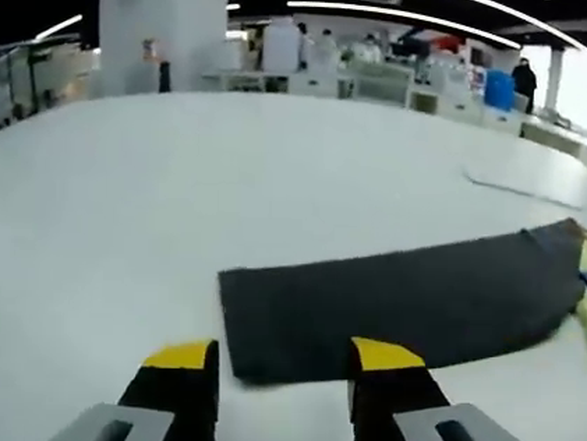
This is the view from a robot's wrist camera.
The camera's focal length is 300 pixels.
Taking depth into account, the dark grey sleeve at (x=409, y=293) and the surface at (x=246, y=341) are 11 cm apart.
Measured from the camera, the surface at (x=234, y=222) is 26 cm away.
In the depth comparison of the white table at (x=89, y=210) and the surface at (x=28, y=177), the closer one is the white table at (x=89, y=210).
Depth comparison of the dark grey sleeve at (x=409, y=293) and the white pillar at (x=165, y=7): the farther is the white pillar.
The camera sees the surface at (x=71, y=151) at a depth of 44 cm.
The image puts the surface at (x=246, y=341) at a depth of 15 cm.
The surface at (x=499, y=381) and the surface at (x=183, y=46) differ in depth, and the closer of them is the surface at (x=499, y=381).
